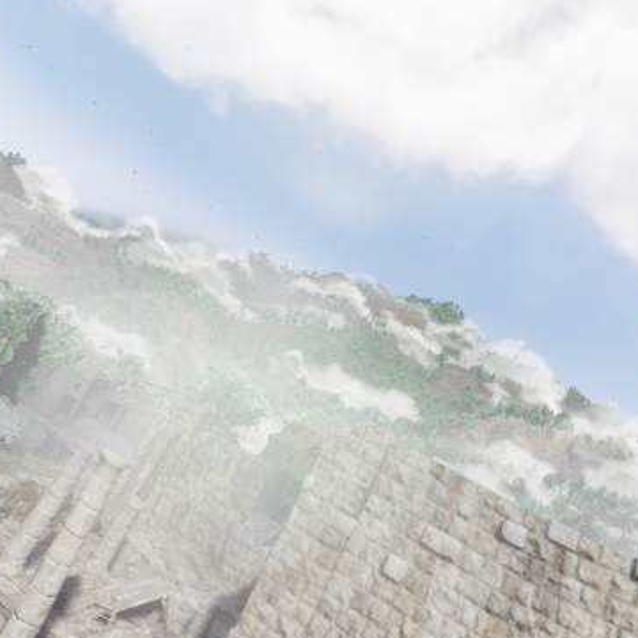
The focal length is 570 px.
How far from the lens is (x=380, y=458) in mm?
12577

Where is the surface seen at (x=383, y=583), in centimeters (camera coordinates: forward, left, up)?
(1216, -130, -516)

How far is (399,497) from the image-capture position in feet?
41.4

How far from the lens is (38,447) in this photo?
6469 centimetres

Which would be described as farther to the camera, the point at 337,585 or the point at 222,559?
the point at 222,559

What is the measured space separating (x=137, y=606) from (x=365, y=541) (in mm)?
8945

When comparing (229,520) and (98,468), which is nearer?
(98,468)

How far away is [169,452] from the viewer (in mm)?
24463

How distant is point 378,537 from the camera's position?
1247cm

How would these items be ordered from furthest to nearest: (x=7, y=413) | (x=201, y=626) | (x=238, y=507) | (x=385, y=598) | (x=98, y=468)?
(x=7, y=413) > (x=238, y=507) > (x=201, y=626) > (x=385, y=598) > (x=98, y=468)

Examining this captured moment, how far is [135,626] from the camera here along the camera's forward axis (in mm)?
16351

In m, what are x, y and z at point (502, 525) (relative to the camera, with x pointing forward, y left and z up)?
(11.91, -3.64, -3.98)

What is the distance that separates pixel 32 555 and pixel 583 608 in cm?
1426

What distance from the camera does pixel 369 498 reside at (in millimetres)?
12745

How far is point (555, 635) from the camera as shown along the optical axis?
36.7ft

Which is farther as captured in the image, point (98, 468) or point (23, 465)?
point (23, 465)

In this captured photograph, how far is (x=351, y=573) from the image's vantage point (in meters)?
12.4

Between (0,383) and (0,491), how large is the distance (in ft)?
57.6

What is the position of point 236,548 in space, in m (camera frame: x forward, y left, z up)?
(22.94, 3.10, -8.46)

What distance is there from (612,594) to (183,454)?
57.5ft

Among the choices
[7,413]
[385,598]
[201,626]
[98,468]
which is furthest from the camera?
[7,413]

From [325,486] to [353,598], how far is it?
2.12 meters

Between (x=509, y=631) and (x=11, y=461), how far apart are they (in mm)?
30093
